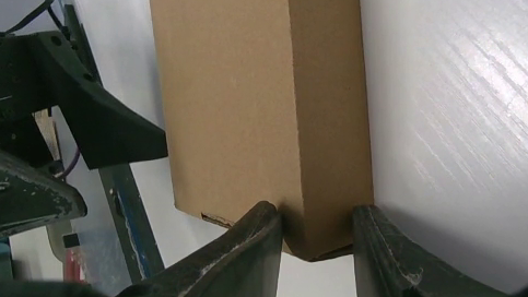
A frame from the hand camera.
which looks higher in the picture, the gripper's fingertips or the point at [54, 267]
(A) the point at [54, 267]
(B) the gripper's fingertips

B

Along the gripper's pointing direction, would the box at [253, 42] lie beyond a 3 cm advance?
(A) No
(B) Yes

B

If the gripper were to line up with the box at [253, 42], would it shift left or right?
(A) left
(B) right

A

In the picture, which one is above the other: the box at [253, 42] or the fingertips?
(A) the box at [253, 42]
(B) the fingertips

A

